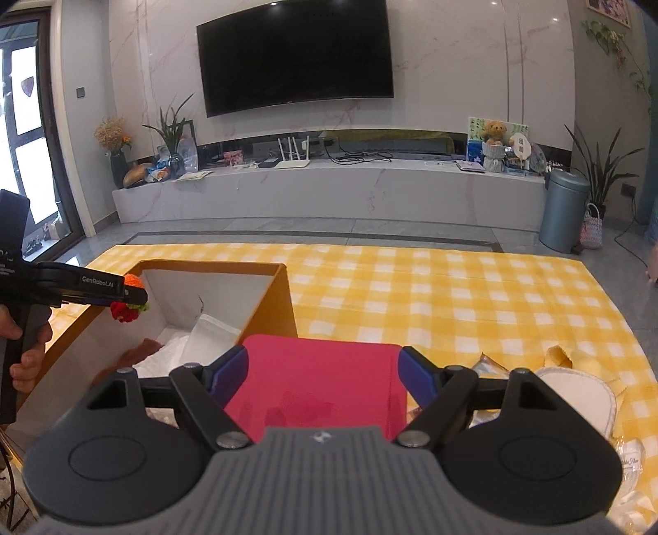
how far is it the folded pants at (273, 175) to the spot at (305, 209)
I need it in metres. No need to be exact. no folded pants in view
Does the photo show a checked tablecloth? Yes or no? yes
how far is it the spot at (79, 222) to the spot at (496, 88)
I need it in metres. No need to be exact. 3.2m
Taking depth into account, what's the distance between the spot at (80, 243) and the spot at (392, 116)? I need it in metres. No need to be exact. 2.6m
